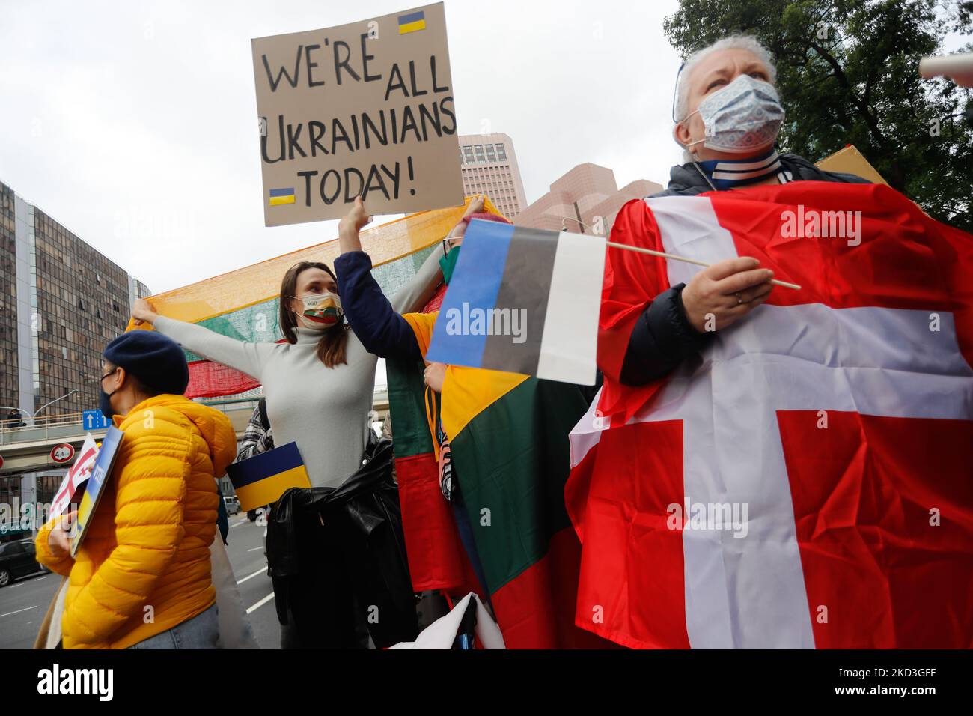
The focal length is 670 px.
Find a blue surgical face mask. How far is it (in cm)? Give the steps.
Location: (740, 117)
Endpoints: (688, 145), (779, 100)
Size in pixels = √((779 − 688)² + (145 − 100)²) = 102 px
Actual size ≈ 15.9 cm
Depth = focal length × actual size ÷ size in pixels = 670 × 15.9 ÷ 102 = 104.4 cm
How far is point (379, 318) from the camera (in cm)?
141.0
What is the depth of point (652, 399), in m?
0.953
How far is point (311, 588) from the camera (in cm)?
139.8
